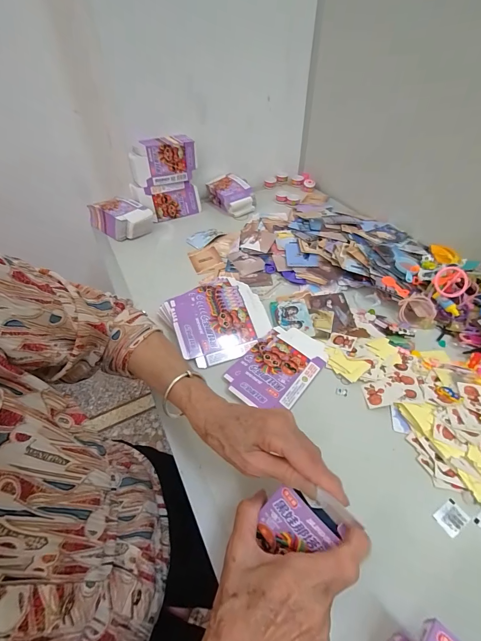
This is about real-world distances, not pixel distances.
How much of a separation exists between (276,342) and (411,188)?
1.818 feet

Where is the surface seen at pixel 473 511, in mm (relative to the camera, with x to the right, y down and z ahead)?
(245, 201, 325)

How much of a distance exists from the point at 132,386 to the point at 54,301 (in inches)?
37.87

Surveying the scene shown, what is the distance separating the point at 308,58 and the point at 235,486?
78.4cm

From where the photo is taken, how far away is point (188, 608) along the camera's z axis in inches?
17.05

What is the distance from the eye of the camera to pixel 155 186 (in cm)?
73.5

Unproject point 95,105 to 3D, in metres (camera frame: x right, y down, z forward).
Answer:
(-0.346, -0.513, 0.736)

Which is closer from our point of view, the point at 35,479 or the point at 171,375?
the point at 35,479

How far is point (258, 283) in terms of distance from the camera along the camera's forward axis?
0.600 m

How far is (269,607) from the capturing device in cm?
21.9

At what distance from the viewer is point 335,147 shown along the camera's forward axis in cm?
69.1

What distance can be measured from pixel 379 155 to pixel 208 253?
1.413ft

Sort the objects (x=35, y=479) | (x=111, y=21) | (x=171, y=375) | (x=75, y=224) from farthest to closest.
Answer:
(x=75, y=224) → (x=111, y=21) → (x=171, y=375) → (x=35, y=479)

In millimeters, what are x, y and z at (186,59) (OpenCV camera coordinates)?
(-100, -480, 566)

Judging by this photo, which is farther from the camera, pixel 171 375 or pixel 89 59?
pixel 89 59

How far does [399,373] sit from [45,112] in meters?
0.984

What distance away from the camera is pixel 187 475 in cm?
35.7

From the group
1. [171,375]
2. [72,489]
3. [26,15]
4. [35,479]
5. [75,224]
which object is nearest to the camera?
[35,479]

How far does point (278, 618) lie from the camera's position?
0.707ft

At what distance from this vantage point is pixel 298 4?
0.488 meters

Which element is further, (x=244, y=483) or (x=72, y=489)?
(x=244, y=483)

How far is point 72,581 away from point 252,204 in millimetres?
772

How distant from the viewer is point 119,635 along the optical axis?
28.9cm
